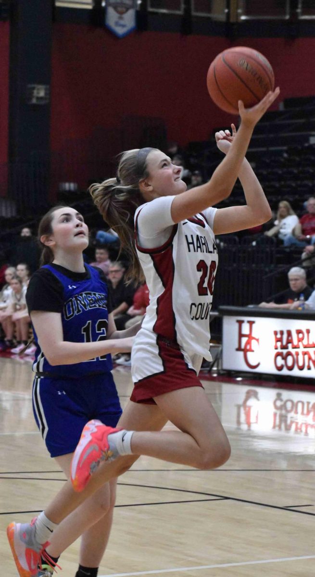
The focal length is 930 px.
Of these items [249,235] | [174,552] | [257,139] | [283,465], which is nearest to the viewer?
[174,552]

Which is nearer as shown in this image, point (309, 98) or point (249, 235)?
point (249, 235)

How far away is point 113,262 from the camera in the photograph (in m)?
14.3

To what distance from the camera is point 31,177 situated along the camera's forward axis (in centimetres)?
1912

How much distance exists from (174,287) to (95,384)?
1.77ft

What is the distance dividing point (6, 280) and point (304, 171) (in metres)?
6.00

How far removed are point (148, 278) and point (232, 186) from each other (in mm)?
538

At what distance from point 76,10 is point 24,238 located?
260 inches

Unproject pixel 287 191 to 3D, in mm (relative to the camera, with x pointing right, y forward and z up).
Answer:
(2358, 16797, 1760)

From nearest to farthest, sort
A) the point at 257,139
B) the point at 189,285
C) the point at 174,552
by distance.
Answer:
1. the point at 189,285
2. the point at 174,552
3. the point at 257,139

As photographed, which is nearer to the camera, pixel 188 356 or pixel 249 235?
pixel 188 356

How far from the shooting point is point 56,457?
353 centimetres

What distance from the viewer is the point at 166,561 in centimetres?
391

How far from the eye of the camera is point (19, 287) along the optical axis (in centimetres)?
1436

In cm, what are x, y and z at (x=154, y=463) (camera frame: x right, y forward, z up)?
(-2, 629, -119)

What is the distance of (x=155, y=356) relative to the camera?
333 cm

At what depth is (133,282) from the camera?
41.6 ft

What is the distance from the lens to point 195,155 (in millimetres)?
19703

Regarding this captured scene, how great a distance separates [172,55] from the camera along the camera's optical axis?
71.6ft

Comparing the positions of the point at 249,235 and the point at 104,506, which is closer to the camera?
the point at 104,506

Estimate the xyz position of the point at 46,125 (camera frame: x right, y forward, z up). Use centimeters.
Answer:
(-240, 2008, 354)

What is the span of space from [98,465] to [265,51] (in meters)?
20.0

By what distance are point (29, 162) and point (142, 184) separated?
52.5ft
